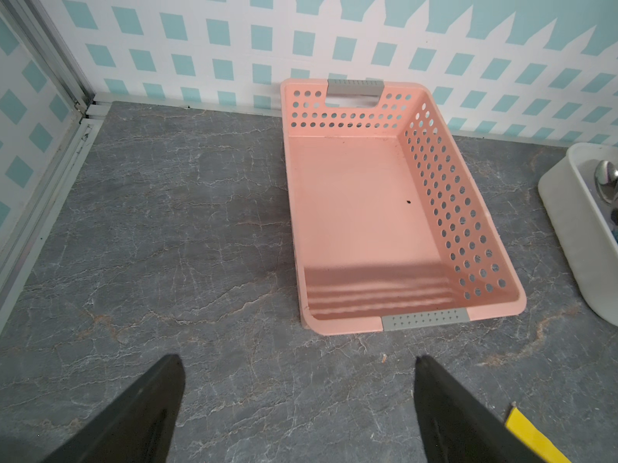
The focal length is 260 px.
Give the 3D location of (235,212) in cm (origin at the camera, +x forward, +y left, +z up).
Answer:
(33.4, 9.7, 2.4)

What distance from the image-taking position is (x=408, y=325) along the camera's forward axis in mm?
221

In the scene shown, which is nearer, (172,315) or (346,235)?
(172,315)

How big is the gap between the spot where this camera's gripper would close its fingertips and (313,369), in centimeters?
19.7

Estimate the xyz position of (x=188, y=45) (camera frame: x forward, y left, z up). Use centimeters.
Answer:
(36.1, 17.6, 25.4)

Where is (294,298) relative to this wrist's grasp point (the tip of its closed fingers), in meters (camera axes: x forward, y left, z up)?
(0.204, 0.012, -0.024)

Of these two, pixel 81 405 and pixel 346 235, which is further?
pixel 346 235

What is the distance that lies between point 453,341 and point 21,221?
558 millimetres

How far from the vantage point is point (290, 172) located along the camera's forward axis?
0.887ft

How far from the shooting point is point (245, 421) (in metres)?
0.245

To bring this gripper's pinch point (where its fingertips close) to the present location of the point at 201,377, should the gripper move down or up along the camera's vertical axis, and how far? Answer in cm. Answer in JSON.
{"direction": "down", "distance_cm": 8.6}

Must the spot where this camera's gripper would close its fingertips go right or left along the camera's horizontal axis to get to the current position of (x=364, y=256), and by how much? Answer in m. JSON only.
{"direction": "right", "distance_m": 0.075}

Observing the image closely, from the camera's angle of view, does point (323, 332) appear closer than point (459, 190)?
Yes

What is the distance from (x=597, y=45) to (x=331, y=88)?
1.302 ft

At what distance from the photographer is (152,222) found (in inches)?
12.27

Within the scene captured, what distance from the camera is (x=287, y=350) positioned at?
0.907ft

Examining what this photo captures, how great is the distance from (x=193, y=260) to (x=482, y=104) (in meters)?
0.527

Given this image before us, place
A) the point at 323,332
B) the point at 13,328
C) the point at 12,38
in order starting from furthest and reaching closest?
the point at 12,38 > the point at 13,328 > the point at 323,332

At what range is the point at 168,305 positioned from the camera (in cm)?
27.6

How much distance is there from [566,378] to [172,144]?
0.563 m

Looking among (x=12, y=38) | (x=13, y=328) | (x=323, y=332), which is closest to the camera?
(x=323, y=332)

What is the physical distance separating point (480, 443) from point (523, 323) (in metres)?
0.351

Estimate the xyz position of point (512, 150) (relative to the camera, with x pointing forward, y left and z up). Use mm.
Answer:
(467, -355, 133)

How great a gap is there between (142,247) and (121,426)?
0.916 feet

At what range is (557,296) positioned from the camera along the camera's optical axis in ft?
1.165

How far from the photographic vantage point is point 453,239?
0.328 meters

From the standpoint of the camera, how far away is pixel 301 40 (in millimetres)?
363
